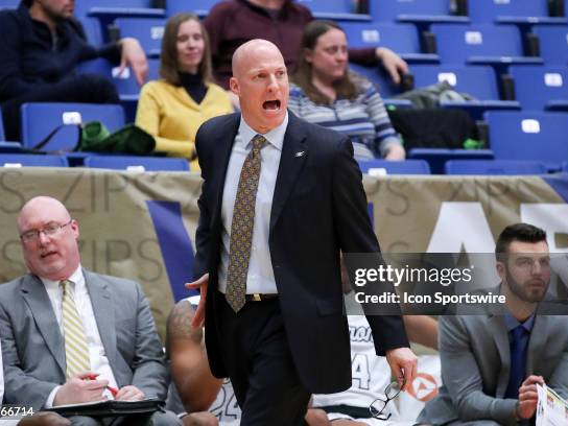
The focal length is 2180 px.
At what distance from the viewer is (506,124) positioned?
14171 millimetres

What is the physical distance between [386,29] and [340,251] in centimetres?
1000

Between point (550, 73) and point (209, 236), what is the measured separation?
9.78 metres

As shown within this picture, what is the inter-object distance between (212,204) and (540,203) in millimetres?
4604

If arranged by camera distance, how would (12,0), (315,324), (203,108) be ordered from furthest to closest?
(12,0) > (203,108) > (315,324)

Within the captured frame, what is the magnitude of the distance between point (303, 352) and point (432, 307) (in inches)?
137

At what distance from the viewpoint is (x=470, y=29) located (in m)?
16.9

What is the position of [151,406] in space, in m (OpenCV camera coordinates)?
(-0.50, 0.73, 8.20)

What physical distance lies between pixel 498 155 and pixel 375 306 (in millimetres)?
7950

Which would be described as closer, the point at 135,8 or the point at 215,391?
the point at 215,391

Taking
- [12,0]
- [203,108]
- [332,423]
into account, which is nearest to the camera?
[332,423]

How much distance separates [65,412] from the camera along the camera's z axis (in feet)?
26.4

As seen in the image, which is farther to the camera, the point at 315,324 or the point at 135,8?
the point at 135,8

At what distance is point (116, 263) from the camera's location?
1025 centimetres

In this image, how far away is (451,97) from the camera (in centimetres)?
1448

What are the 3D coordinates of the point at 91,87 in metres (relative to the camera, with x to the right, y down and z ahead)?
(-1.13, -0.74, 12.83)

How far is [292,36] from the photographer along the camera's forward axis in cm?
1411

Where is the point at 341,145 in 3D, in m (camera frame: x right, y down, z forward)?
(0.17, -0.19, 6.29)

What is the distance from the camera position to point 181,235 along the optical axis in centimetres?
1038

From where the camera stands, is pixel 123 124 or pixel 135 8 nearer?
pixel 123 124

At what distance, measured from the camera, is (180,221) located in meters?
10.4

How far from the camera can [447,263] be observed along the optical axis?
1056cm

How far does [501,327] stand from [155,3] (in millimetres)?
7431
